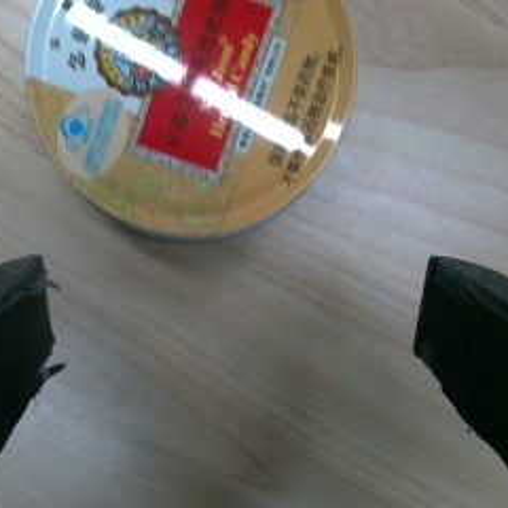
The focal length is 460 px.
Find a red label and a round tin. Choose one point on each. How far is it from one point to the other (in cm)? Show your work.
Red label: at (185, 132), depth ≈ 9.6 cm
Round tin: at (191, 89), depth ≈ 9.5 cm
Gap across the image ≈ 0.9 cm
Depth gap = 9.6 - 9.5 = 0.1 cm
Total distance = sqrt(gap across the image^2 + depth gap^2) = sqrt(0.9^2 + 0.1^2) = 0.9 cm
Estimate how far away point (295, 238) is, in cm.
12.1
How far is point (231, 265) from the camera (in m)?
0.121
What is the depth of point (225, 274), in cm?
12.2
